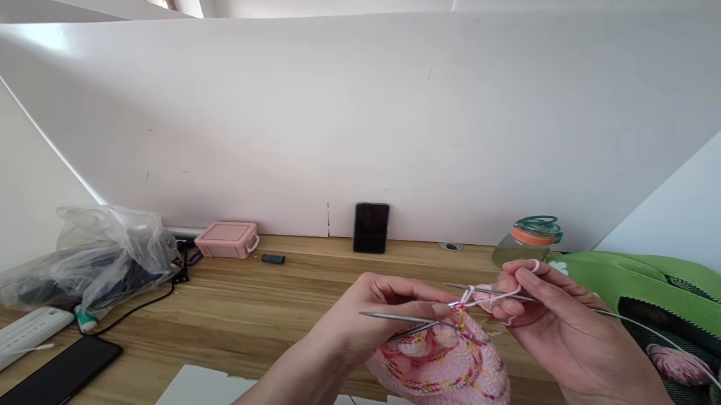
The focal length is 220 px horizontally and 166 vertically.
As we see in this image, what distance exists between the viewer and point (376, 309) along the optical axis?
0.188 m

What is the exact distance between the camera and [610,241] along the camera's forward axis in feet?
1.911

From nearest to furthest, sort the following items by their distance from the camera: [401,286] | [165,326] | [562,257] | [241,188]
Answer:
[401,286]
[165,326]
[562,257]
[241,188]

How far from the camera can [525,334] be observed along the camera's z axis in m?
0.226

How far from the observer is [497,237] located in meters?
0.634

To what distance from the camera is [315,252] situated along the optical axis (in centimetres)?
55.9

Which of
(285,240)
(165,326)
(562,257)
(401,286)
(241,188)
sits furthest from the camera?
(241,188)

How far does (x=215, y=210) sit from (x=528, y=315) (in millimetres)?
744

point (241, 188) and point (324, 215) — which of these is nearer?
point (324, 215)

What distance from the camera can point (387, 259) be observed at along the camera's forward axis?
55.3 centimetres

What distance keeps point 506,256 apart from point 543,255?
6.1 centimetres

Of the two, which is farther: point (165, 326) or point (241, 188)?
point (241, 188)

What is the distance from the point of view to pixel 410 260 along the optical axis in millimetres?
550

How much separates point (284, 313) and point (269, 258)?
157mm

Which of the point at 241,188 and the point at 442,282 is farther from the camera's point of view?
the point at 241,188

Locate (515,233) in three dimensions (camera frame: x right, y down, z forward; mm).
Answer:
(312, 81, 508)

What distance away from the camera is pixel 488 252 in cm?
59.6

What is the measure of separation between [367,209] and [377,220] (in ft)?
0.141

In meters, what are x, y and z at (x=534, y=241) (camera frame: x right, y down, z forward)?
(0.338, 0.101, 0.496)

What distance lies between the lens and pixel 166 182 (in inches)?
27.15

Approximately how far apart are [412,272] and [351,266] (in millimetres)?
130

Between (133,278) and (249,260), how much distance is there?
0.207m

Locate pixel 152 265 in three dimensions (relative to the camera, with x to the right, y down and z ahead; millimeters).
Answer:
(-388, 157, 382)
